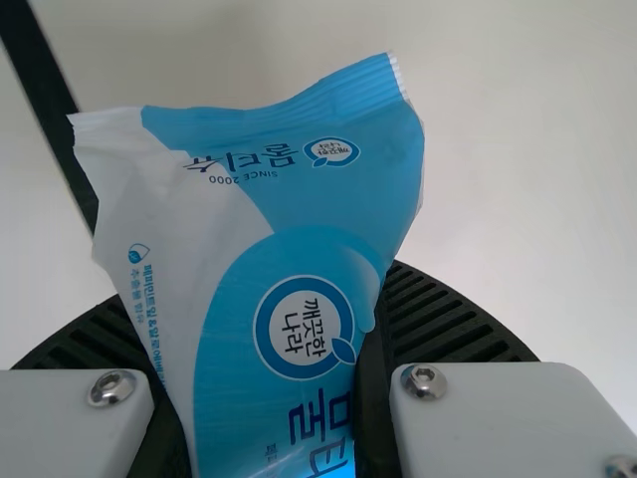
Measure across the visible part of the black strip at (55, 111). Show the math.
Physical size: about 1.9 cm
Edges: (38, 119), (75, 102)
Apparent size = sqrt((75 - 38)^2 + (119 - 102)^2) = 41 px
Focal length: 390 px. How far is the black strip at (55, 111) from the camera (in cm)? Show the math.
Depth = focal length * physical size / apparent size = 390 * 1.9 / 41 = 18.1 cm
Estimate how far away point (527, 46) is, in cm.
18.6
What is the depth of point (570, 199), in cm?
20.3
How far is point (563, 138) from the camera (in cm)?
19.6
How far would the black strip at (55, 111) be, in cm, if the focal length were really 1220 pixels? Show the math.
Depth = focal length * physical size / apparent size = 1220 * 1.9 / 41 = 56.5 cm
